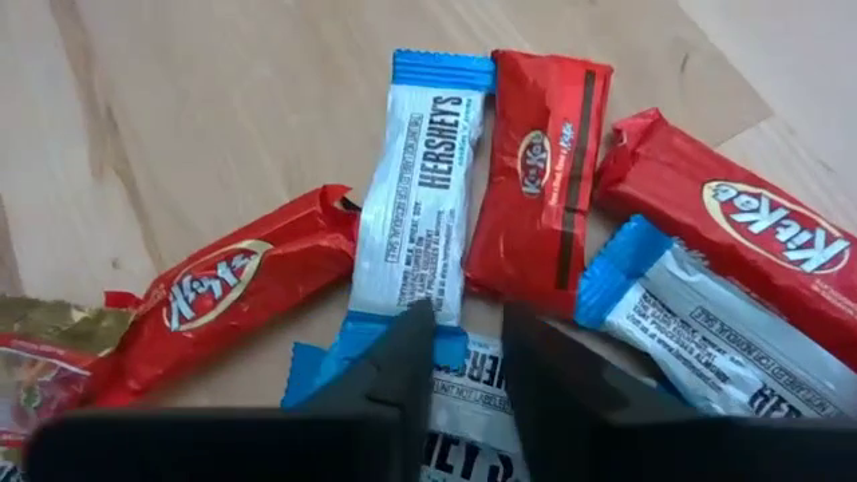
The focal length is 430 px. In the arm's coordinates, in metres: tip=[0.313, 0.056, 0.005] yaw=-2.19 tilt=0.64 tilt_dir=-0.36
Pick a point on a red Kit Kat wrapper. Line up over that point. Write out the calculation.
Red Kit Kat wrapper: pixel (525, 259)
Spot straight below the gripper: (475, 318)
Offset right in the image ≈ 0.014 m
Offset up in the image ≈ 0.013 m
Image right, in the arm's axes = (cos(yaw), sin(yaw)) = (cos(-2.19), sin(-2.19)) = (-0.580, -0.814)
Image up, in the arm's axes = (-sin(yaw), cos(yaw)) = (0.814, -0.580)
Move = offset right × image right + offset up × image up = 0.014 × (-0.580, -0.814) + 0.013 × (0.814, -0.580) = (0.002, -0.019) m
Target = tip + move = (0.313, 0.056) + (0.002, -0.019) = (0.315, 0.037) m
Length of the move = √(0.002² + (-0.019)²) = 0.019 m
Lined up to begin with (within 0.02 m)? 0.019 < 0.02, so yes
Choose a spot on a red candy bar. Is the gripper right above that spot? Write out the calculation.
Red candy bar: pixel (248, 276)
Spot straight below the gripper: (475, 318)
Offset right in the image ≈ -0.059 m
Offset up in the image ≈ 0.011 m
Image right, in the arm's axes = (cos(yaw), sin(yaw)) = (cos(-2.19), sin(-2.19)) = (-0.580, -0.814)
Image up, in the arm's axes = (-sin(yaw), cos(yaw)) = (0.814, -0.580)
Move = offset right × image right + offset up × image up = -0.059 × (-0.580, -0.814) + 0.011 × (0.814, -0.580) = (0.043, 0.042) m
Target = tip + move = (0.313, 0.056) + (0.043, 0.042) = (0.356, 0.098) m
Length of the move = √(0.043² + 0.042²) = 0.060 m
Lined up (within 0.02 m)? 0.060 ≥ 0.02, so no
